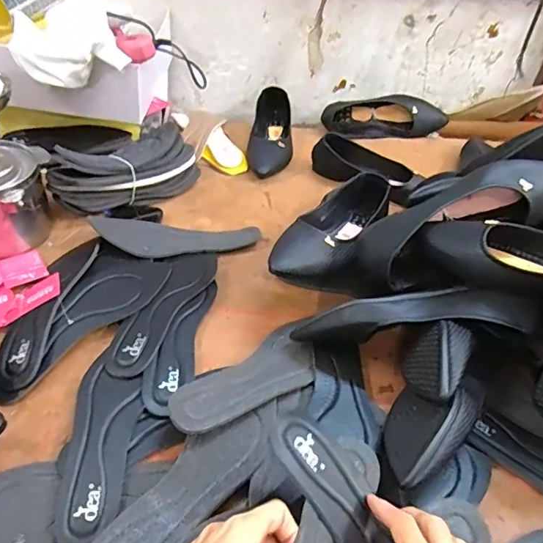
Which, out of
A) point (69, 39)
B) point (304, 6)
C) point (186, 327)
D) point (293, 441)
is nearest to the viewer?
point (293, 441)

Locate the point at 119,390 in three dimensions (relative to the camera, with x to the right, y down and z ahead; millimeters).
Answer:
(-166, 130, 520)

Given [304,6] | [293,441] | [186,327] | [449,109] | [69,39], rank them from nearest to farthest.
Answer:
[293,441]
[186,327]
[69,39]
[304,6]
[449,109]

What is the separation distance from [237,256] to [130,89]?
1.021 feet

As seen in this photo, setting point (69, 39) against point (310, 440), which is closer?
point (310, 440)

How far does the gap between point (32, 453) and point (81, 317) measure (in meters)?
0.161

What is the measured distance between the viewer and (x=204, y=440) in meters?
0.478

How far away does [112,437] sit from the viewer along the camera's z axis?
1.588 feet

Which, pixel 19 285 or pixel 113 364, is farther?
pixel 19 285

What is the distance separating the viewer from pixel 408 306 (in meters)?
0.512

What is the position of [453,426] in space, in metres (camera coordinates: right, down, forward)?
(0.165, 0.140, 0.432)

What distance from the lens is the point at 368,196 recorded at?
28.42 inches

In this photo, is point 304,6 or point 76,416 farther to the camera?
point 304,6

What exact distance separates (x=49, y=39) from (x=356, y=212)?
20.52 inches

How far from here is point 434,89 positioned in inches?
39.35

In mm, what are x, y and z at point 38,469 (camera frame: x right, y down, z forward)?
(-225, 191, 462)

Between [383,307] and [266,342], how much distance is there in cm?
14.9

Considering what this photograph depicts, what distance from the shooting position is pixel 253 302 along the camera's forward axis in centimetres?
65.2

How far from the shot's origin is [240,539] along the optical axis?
1.004 ft

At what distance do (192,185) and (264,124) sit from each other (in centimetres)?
28.5

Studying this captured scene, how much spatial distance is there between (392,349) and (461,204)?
193mm

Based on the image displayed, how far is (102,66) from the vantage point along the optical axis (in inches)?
28.06

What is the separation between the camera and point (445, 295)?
0.521 meters
